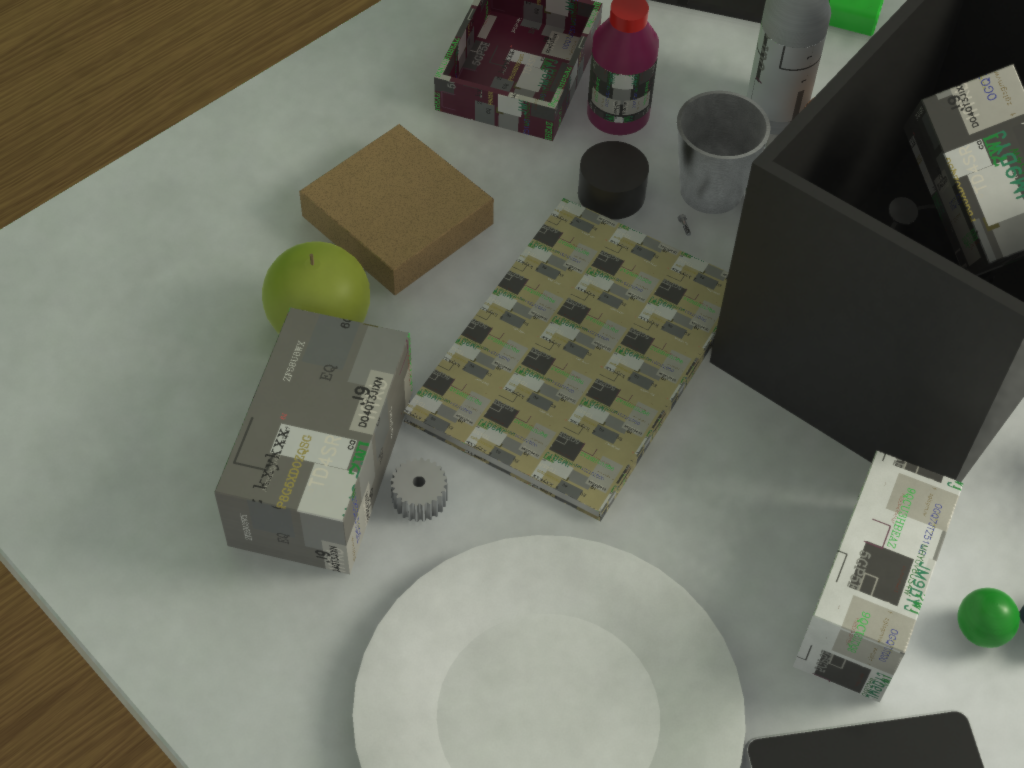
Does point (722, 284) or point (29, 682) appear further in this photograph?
point (29, 682)

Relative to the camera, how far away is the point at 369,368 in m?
1.113

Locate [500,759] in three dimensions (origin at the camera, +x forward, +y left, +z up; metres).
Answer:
(1.028, 0.007, -0.239)

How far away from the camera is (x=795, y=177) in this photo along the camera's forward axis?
1.026 m

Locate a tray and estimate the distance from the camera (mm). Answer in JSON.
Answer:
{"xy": [517, 63], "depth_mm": 1384}

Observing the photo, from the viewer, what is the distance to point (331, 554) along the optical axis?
108.6 cm

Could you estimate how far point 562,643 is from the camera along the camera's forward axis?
3.526 feet

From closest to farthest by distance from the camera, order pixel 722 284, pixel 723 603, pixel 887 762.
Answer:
pixel 887 762 < pixel 723 603 < pixel 722 284

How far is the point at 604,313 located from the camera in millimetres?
1220

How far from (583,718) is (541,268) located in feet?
1.197

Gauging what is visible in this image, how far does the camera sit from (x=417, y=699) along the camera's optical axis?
41.15 inches

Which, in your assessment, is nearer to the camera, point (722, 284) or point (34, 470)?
point (34, 470)

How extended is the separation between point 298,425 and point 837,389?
1.232 feet

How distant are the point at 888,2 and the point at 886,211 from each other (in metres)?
0.250

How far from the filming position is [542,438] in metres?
1.155

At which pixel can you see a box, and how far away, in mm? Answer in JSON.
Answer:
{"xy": [316, 441], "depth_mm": 1078}

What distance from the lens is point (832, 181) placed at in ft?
3.886

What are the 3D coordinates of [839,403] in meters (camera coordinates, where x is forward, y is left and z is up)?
(1.143, -0.231, -0.014)

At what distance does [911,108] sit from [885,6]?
8.51 inches
